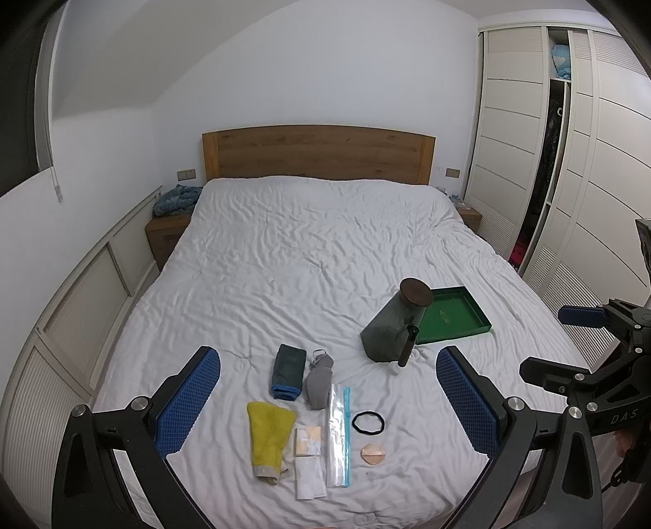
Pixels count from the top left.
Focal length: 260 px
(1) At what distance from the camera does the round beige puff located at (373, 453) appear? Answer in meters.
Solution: About 0.450 meters
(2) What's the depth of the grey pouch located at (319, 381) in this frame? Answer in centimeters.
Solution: About 54.6 centimeters
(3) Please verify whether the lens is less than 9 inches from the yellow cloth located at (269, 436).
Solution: Nope
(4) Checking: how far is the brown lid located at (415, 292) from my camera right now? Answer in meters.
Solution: About 0.597 meters
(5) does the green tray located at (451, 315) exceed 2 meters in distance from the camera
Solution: Nope
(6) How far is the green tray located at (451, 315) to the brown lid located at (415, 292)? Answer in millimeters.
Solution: About 346 millimeters
